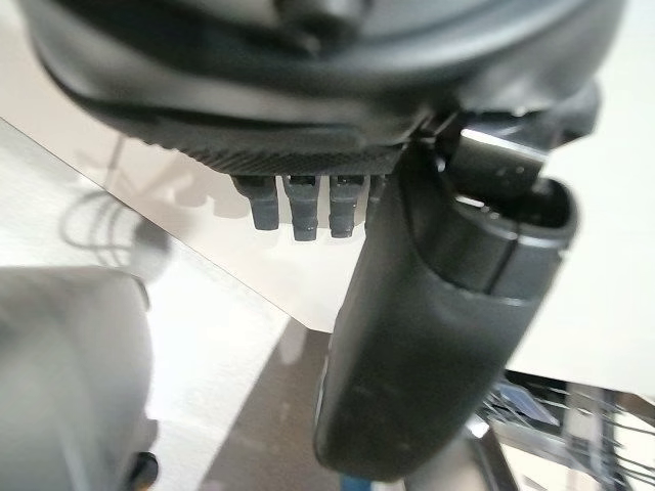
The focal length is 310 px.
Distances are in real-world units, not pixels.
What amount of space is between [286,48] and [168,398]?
65.8cm

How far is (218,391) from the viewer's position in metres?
0.60

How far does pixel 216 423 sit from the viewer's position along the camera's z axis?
59.9cm

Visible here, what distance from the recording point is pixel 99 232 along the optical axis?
19.85 inches

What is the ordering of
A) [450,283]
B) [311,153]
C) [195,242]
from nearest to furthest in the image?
[450,283]
[311,153]
[195,242]

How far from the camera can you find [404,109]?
0.05m

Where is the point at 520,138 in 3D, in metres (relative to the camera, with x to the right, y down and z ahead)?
(0.026, -0.018, 0.045)

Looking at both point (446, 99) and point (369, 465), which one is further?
point (369, 465)

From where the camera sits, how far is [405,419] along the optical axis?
61mm

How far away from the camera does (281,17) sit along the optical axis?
40 mm

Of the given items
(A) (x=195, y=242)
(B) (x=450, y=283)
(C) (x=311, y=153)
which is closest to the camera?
(B) (x=450, y=283)

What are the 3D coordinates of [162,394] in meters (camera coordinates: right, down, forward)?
(-0.320, 0.239, 0.553)

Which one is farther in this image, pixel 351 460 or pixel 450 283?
pixel 351 460

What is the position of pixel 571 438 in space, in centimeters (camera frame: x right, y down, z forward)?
(25.7, 20.1, 34.8)

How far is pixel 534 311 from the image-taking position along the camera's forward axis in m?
0.05

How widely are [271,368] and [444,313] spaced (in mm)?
663

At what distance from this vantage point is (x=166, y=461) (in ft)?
1.81

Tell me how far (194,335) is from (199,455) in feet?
0.74

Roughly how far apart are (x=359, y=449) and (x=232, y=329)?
1.958 ft

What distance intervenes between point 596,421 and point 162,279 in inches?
25.62

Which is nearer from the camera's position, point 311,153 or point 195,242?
point 311,153

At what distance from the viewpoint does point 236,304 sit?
0.62m
